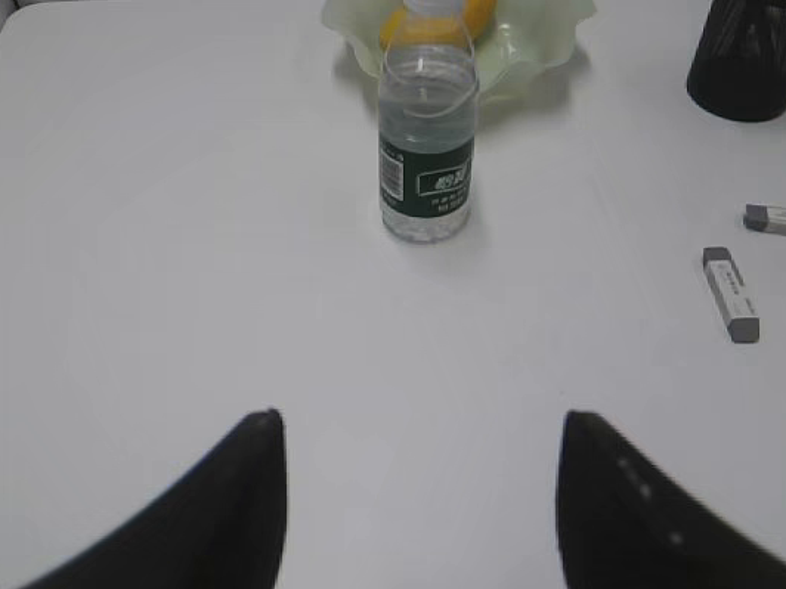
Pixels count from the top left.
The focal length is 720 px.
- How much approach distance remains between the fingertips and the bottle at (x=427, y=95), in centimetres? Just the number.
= 31
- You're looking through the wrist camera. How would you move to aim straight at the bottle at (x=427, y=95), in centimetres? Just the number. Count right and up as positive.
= [+1, +2]
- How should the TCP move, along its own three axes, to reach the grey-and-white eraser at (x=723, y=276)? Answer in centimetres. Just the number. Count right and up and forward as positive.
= [+19, -9, +31]
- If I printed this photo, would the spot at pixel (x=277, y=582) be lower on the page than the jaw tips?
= yes
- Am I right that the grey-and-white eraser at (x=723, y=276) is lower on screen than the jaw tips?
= no
